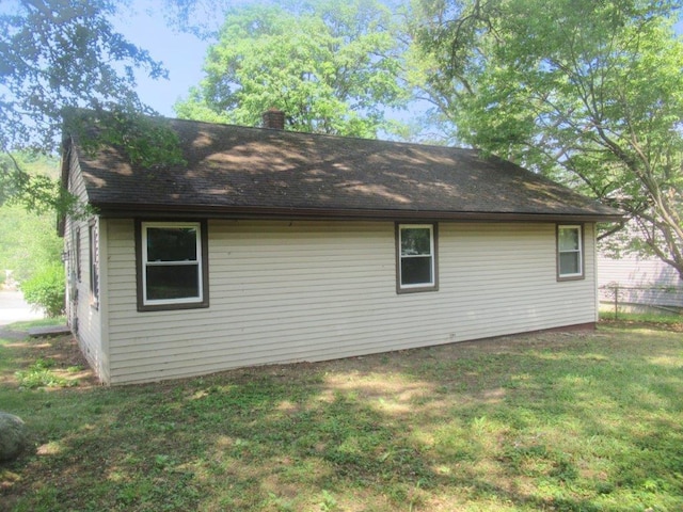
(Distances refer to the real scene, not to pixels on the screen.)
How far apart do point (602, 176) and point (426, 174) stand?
6173mm

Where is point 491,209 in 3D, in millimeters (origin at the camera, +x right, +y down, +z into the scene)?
(3036, -940, 9742)

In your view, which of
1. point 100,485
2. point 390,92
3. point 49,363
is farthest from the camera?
point 390,92

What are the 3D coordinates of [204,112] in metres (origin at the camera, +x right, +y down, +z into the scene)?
(-6.57, -6.88, 23.05)

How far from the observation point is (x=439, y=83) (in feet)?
70.9

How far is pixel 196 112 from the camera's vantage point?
23312 mm

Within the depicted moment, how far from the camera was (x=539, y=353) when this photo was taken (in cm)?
865

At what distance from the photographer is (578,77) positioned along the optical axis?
11.0 meters

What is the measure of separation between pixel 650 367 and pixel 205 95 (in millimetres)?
22872

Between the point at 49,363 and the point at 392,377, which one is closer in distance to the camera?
the point at 392,377

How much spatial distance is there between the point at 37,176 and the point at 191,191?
2.08m

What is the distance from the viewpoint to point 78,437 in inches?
189

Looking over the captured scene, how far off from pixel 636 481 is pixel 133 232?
21.3 ft

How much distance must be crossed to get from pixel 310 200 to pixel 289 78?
1468cm

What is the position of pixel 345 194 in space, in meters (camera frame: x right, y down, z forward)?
(0.07, -1.11, 8.72)

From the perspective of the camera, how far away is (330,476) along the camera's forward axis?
3.94 metres

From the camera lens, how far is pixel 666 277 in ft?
60.3

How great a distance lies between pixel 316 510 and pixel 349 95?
75.9 feet

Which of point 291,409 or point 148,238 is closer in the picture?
point 291,409

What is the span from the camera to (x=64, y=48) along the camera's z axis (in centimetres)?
540

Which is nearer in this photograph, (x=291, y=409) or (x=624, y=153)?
(x=291, y=409)

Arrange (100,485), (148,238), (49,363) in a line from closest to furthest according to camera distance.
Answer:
(100,485), (148,238), (49,363)

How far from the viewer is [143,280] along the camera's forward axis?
6918mm
